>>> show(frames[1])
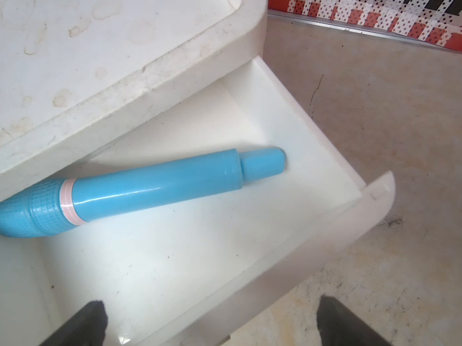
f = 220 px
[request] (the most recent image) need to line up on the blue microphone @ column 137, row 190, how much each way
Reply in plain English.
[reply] Translate 5.7 cm left and 1.2 cm up.
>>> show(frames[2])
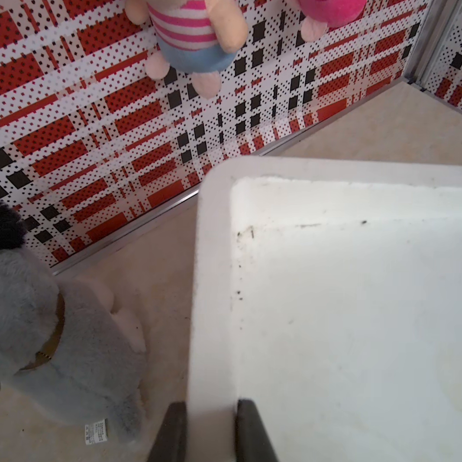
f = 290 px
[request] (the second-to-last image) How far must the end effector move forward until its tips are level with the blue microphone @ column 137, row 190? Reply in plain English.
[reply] Approximately 9.2 cm.
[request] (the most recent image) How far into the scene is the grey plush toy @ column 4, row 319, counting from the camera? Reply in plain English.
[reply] Maybe 22.0 cm.
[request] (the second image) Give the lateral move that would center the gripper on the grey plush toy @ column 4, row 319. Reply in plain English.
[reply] Something like 15.5 cm left.
